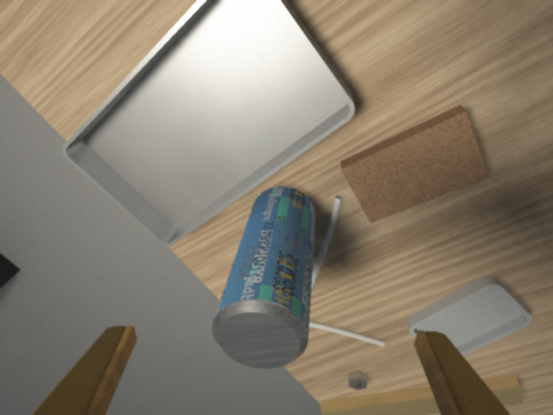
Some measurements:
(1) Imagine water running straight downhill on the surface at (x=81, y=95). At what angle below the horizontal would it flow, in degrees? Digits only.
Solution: 0
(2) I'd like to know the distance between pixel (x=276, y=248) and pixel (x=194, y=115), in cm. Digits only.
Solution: 12
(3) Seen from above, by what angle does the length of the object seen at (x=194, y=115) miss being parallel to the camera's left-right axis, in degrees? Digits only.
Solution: 40
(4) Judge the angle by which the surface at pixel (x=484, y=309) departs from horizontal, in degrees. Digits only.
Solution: 0
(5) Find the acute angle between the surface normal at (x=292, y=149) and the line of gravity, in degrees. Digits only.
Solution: 89
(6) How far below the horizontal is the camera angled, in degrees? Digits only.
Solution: 58
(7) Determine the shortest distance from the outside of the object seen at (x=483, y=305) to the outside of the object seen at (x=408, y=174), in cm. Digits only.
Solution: 10
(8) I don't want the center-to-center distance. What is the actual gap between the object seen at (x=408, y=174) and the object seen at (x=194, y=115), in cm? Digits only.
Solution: 3
